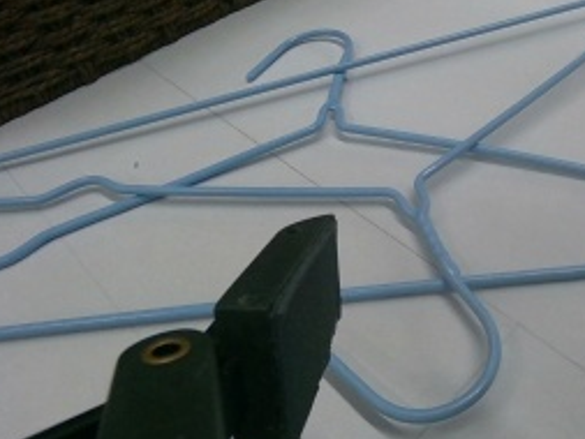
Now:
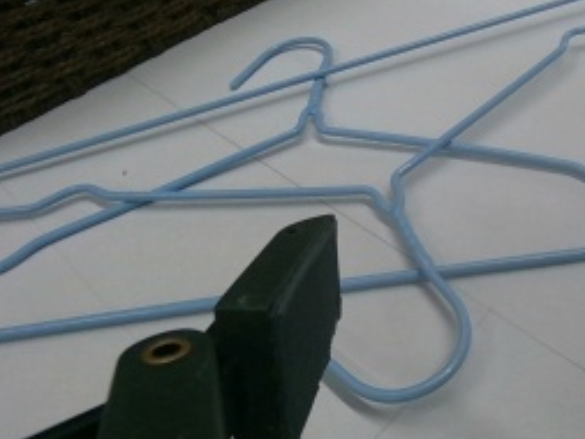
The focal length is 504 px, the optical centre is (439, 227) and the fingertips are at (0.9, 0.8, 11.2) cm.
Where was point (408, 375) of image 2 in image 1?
[432, 393]
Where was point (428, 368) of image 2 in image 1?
[454, 386]
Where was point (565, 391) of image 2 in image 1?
out of view
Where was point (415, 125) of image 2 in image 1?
[439, 125]
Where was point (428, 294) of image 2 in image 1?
[454, 306]
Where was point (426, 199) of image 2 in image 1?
[451, 204]
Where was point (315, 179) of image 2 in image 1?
[335, 178]
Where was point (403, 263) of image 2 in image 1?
[427, 272]
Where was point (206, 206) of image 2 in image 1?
[221, 203]
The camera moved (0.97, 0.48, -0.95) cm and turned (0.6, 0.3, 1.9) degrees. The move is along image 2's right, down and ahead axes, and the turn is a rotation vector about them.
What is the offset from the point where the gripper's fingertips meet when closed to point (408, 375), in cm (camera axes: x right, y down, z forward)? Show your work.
Match in image 1: (432, 393)
Lens distortion: small
Without the rotation = (432, 393) rotated by (-0.6, -0.3, -1.9) degrees = (435, 399)
Shift in x = 435 − 408 = 27 px
Pixels from centre = 435 − 439 = -4 px
Depth = (focal length × move right − pixels from centre × move ahead) / shift = (504 × 0.97 − (-4) × (-0.95)) / 27 = (488.88 − 3.8) / 27 = 485.08 / 27 = 18.0 cm
Right of the camera = (x − centre x) × depth / focal length = (408 − 439) × 18.0 / 504 = -1.1 cm
Down from the camera = (y − centre y) × depth / focal length = (375 − 227) × 18.0 / 504 = 5.3 cm
Offset = (right, down, depth) − fingertips = (-1.1, 5.3, 18.0) − (0.9, 0.8, 11.2) = (-2.0, 4.5, 6.8) cm
Between the fingers? no
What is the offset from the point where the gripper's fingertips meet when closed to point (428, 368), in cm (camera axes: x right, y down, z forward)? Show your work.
Match in image 1: (454, 386)
Lens distortion: small
Without the rotation = (454, 386) rotated by (-0.6, -0.3, -1.9) degrees = (457, 391)
Shift in x = 457 − 428 = 29 px
Pixels from centre = 457 − 439 = 18 px
Depth = (focal length × move right − pixels from centre × move ahead) / shift = (504 × 0.97 − 18 × (-0.95)) / 29 = (488.88 − (-17.1)) / 29 = 505.98 / 29 = 17.4 cm
Right of the camera = (x − centre x) × depth / focal length = (428 − 439) × 17.4 / 504 = -0.4 cm
Down from the camera = (y − centre y) × depth / focal length = (368 − 227) × 17.4 / 504 = 4.9 cm
Offset = (right, down, depth) − fingertips = (-0.4, 4.9, 17.4) − (0.9, 0.8, 11.2) = (-1.3, 4.1, 6.2) cm
Between the fingers? no
